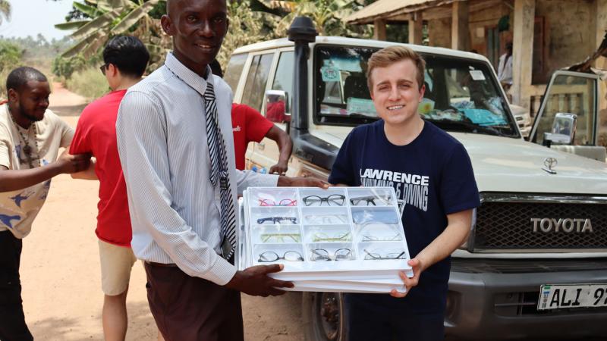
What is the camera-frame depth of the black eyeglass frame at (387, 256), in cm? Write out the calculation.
Opposite edges: (365, 255), (404, 255)
True size across the line of sight ≈ 13.1 cm
Size in the image = 404 − 365 = 39 px
Focal length ≈ 590 px
Distance from the camera = focal length × true size / size in the image = 590 × 13.1 / 39 = 198.2 cm
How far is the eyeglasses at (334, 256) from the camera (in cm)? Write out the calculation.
Opposite edges: (311, 254), (352, 254)
True size across the line of sight ≈ 13.7 cm
Size in the image = 352 − 311 = 41 px
Distance from the camera = focal length × true size / size in the image = 590 × 13.7 / 41 = 197.1 cm
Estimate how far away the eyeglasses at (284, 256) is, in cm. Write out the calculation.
Opposite edges: (258, 256), (302, 256)
True size across the line of sight ≈ 14.4 cm
Size in the image = 302 − 258 = 44 px
Distance from the camera = focal length × true size / size in the image = 590 × 14.4 / 44 = 193.1 cm
